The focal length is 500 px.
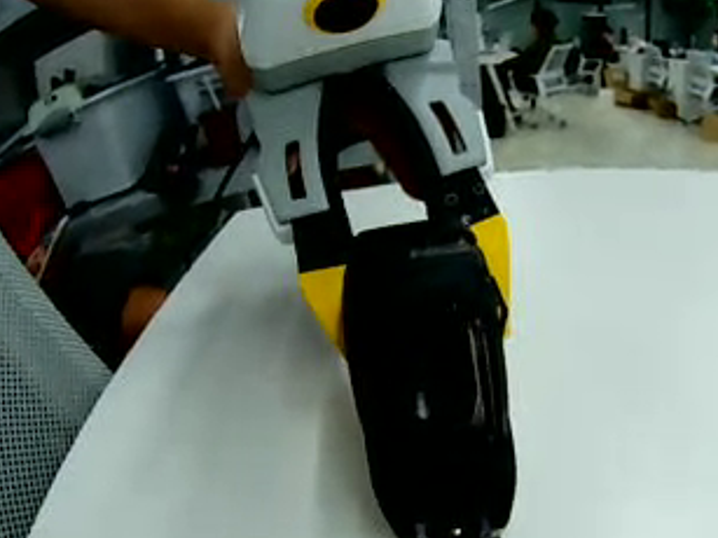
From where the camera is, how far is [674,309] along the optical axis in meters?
0.23

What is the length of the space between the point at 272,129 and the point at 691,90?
4101 mm

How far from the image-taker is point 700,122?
10.060 ft

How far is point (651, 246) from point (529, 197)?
0.403ft

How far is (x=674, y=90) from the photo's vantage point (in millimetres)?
3235

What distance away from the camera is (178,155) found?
43.30 inches

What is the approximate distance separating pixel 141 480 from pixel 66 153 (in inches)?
48.57

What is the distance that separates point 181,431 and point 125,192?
1.16m

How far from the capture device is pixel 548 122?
11.787 feet

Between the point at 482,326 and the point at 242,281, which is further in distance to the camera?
the point at 242,281

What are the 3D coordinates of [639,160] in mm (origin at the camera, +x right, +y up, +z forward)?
(1633, 714, 2591)

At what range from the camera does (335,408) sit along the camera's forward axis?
8.39 inches

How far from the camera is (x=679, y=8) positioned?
3.91 meters

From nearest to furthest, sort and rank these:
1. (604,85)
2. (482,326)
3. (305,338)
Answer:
(482,326)
(305,338)
(604,85)

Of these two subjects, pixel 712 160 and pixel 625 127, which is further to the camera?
pixel 625 127

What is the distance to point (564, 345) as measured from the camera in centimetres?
21.9

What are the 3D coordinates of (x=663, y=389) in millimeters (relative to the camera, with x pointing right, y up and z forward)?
(129, -50, 179)

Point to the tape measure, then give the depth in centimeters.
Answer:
(431, 382), 13.3 centimeters
